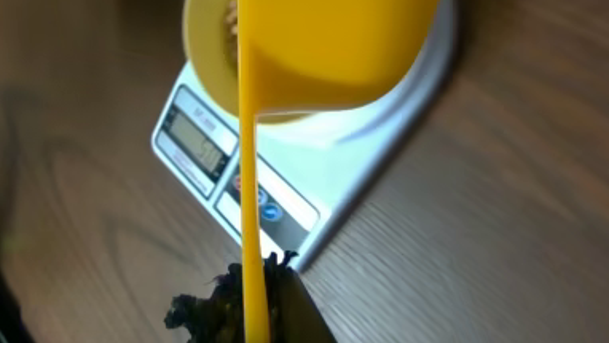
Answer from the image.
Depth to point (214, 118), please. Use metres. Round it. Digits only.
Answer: 0.35
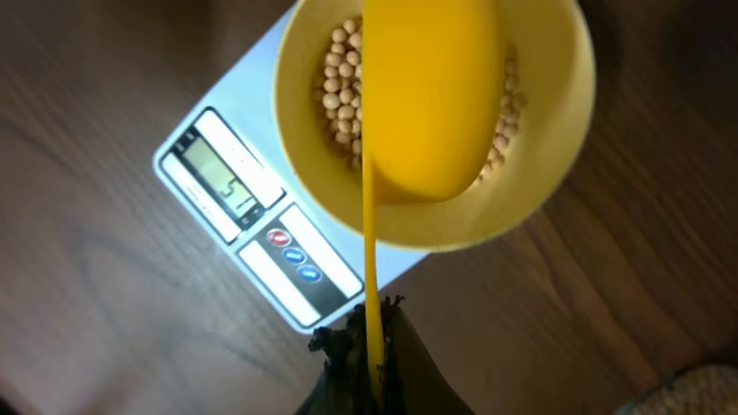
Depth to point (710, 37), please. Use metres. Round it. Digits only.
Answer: 0.20
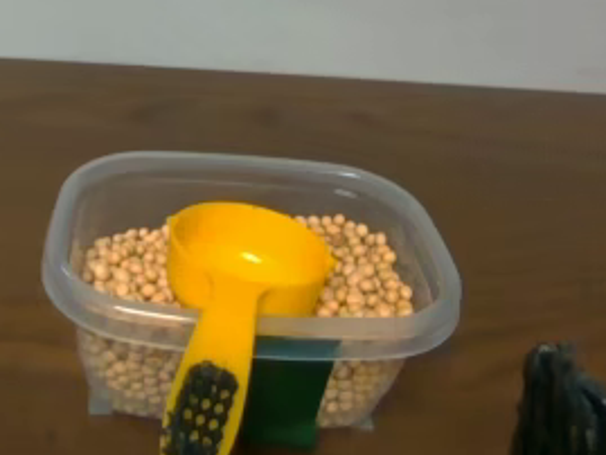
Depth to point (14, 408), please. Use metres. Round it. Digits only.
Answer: 0.29
